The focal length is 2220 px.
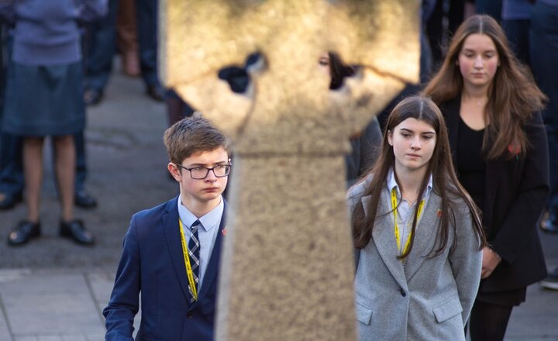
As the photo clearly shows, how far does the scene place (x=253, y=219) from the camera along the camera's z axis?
5.55 m

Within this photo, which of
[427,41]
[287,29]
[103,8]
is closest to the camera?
[287,29]

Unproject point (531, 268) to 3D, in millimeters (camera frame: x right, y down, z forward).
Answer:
(1246, 484, 10977)

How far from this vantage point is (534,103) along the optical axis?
1089 centimetres

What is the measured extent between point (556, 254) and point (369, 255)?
796cm

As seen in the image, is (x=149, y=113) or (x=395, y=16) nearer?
(x=395, y=16)

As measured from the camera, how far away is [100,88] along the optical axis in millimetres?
24594

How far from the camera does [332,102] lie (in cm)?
555

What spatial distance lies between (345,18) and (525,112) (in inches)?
213

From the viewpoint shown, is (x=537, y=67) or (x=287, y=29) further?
(x=537, y=67)

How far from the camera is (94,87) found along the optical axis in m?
24.5

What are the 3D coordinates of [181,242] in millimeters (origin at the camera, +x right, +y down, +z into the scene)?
(-352, 262, 8039)

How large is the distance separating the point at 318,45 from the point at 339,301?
727 millimetres

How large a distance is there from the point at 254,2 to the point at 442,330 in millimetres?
3576

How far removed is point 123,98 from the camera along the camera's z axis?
2550 cm

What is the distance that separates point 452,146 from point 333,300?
199 inches

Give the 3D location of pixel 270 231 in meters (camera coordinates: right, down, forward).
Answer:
(-0.02, 0.15, 5.58)

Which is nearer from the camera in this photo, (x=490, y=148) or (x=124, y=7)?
(x=490, y=148)

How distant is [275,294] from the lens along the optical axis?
5.67 meters

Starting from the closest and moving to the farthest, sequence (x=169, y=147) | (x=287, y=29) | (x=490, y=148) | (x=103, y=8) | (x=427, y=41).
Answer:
(x=287, y=29), (x=169, y=147), (x=490, y=148), (x=103, y=8), (x=427, y=41)

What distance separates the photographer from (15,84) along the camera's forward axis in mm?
15820

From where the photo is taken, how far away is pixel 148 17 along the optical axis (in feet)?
79.6

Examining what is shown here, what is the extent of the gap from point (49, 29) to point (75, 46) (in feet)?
1.65
